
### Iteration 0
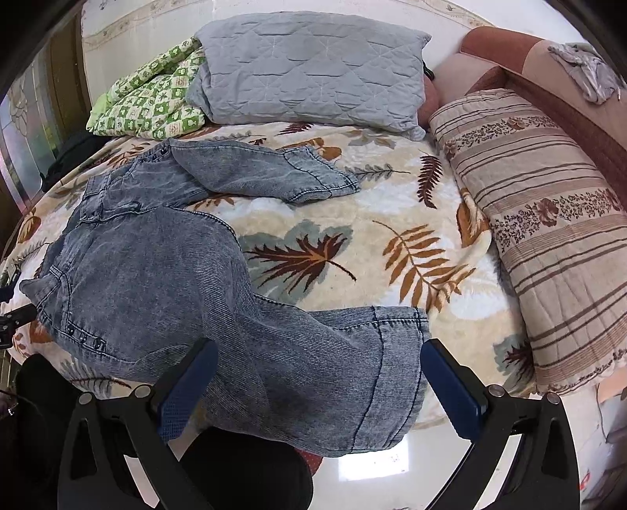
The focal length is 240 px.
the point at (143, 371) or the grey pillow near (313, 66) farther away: the grey pillow near (313, 66)

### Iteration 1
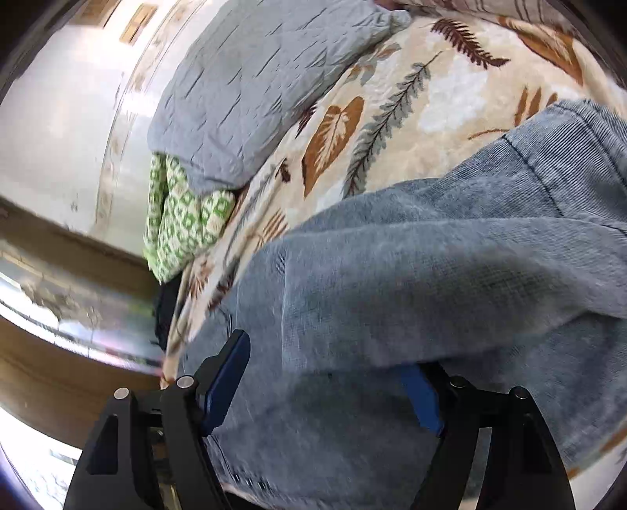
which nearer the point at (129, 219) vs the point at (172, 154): the point at (172, 154)
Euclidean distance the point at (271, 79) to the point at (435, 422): 54 centimeters
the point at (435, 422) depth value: 6 centimeters

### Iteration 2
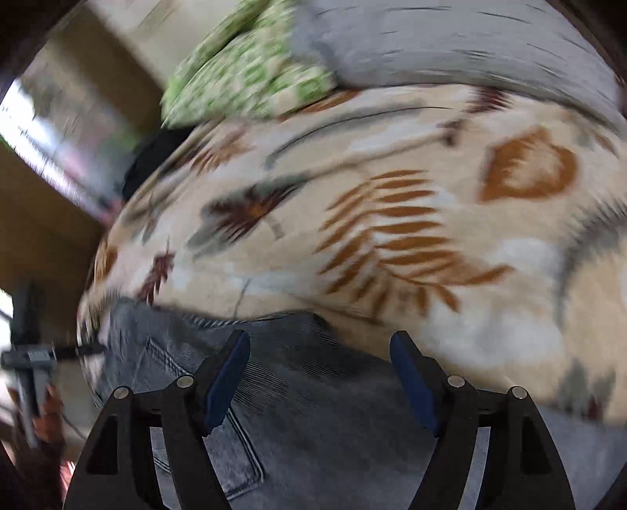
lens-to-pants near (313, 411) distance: 10 centimeters
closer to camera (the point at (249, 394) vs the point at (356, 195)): the point at (249, 394)

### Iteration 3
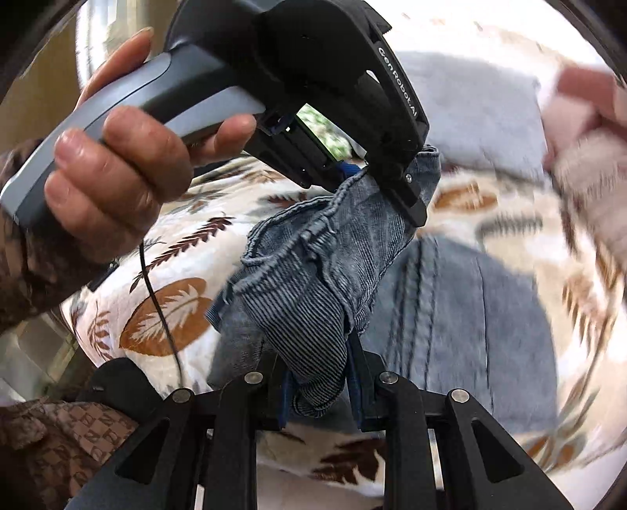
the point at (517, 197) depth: 40 centimeters
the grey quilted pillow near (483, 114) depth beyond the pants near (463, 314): 23 centimeters
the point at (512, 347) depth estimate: 15 centimeters
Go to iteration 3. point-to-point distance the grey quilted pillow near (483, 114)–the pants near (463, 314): 57 centimeters

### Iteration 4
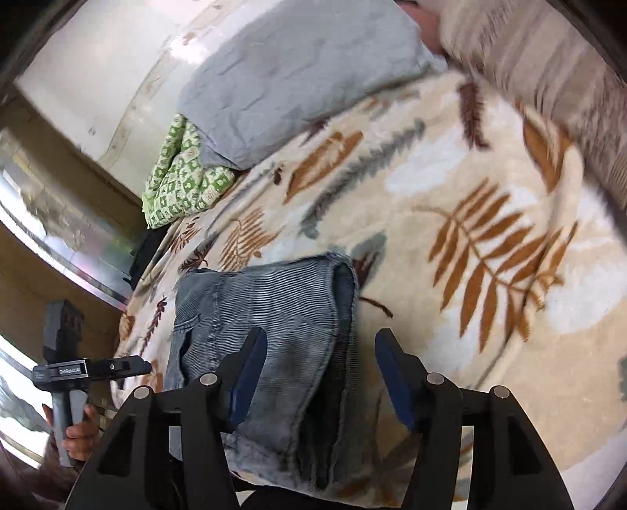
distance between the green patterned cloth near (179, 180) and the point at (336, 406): 69 centimeters
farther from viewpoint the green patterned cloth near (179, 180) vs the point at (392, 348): the green patterned cloth near (179, 180)
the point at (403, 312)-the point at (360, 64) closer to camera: the point at (403, 312)
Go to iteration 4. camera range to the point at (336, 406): 13 centimeters
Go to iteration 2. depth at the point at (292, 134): 29 centimeters

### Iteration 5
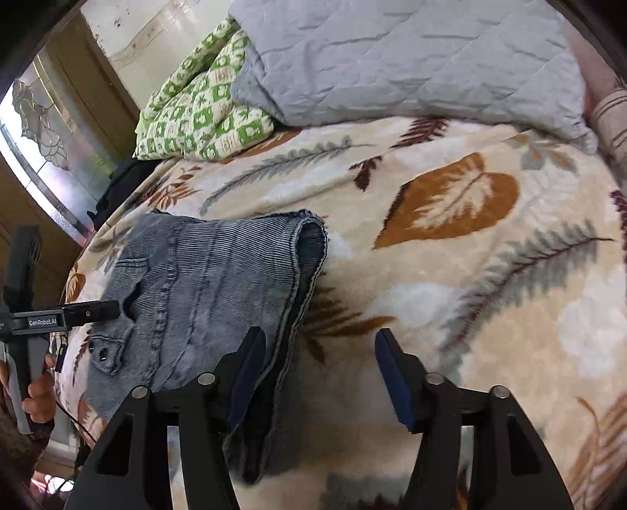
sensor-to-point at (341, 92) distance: 28 centimeters
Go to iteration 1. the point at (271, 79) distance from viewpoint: 37 centimeters
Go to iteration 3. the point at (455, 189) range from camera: 42 centimeters
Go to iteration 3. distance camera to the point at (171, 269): 31 centimeters
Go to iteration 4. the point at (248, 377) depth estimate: 9 centimeters
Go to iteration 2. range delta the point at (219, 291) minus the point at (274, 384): 9 centimeters
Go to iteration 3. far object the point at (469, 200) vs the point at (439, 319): the point at (469, 200)
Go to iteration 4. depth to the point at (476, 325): 13 centimeters
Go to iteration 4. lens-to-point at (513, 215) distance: 15 centimeters
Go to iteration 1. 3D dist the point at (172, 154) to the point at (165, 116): 11 centimeters
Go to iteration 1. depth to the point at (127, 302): 88 centimeters
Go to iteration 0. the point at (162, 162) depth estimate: 37 centimeters
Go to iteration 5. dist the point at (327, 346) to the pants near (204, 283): 10 centimeters
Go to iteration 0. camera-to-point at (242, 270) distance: 22 centimeters
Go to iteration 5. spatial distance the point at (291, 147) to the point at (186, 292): 28 centimeters
